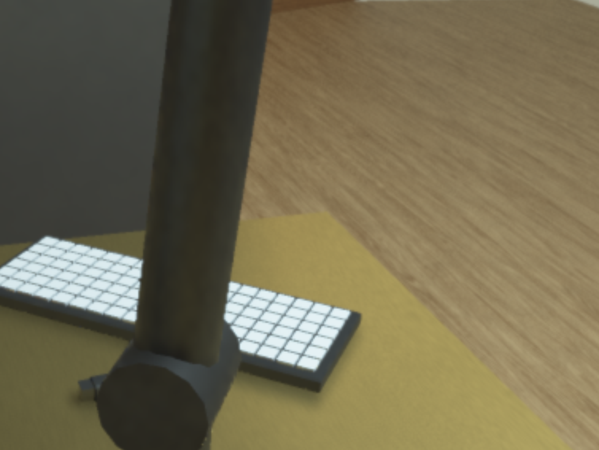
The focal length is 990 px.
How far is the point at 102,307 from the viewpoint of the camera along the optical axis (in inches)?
36.77

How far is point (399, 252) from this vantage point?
2892 mm

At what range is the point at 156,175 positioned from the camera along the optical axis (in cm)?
55.4

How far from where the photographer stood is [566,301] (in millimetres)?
2705

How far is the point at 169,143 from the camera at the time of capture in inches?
21.19
